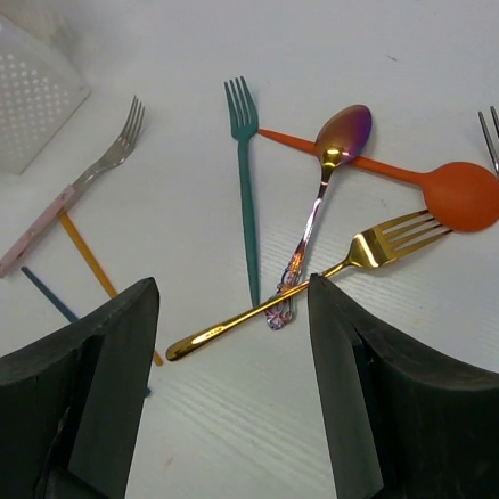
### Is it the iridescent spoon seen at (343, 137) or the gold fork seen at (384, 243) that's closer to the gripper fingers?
gold fork

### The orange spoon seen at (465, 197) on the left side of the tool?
no

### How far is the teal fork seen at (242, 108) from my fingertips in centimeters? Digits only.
23.2

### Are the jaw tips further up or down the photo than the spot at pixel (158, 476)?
up

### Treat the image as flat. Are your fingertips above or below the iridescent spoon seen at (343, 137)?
below

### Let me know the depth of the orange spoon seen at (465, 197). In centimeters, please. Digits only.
25.8

